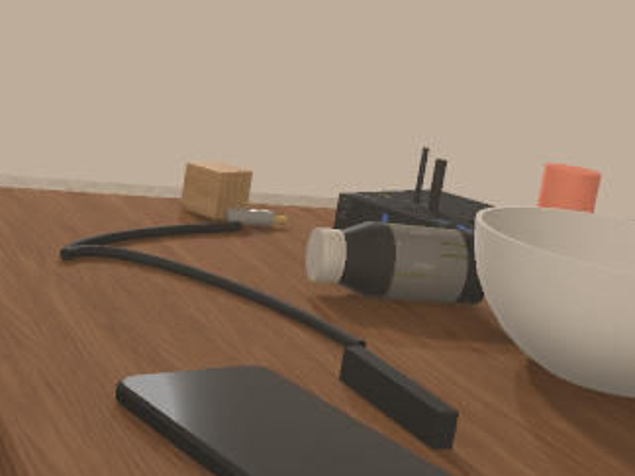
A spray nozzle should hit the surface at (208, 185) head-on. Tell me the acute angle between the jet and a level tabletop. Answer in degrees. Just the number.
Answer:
0
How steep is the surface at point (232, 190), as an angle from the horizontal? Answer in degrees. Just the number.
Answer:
90
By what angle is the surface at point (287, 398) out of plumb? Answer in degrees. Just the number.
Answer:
90
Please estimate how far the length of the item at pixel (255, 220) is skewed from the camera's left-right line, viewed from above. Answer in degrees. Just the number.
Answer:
21
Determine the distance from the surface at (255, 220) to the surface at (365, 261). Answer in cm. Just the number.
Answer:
17
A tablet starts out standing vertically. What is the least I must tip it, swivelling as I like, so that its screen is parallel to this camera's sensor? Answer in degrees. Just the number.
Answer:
12
